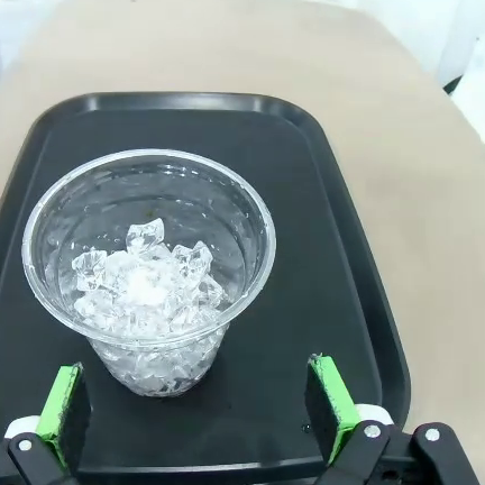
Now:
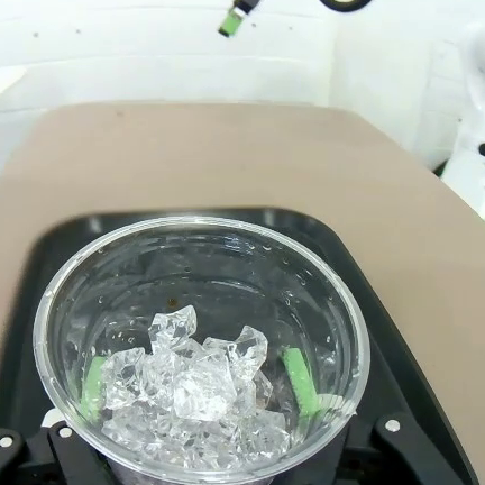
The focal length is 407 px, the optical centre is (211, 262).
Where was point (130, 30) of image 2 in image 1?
out of view
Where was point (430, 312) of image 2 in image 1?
[402, 213]
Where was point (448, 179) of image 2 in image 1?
[457, 95]
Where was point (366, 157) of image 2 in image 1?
[373, 60]
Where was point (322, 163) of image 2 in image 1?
[326, 60]
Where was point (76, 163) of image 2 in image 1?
[84, 48]
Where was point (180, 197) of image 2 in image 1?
[178, 82]
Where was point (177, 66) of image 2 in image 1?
out of view
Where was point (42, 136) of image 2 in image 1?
[53, 23]
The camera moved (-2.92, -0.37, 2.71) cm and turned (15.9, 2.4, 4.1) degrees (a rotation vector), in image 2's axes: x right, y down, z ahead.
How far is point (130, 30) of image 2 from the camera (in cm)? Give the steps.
Match in image 1: out of view, so can't triangulate
Depth by eye ≈ 118.8 cm
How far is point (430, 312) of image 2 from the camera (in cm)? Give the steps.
Match in image 1: (402, 213)
Lens distortion: too large to triangulate
Depth by eye ≈ 28.9 cm
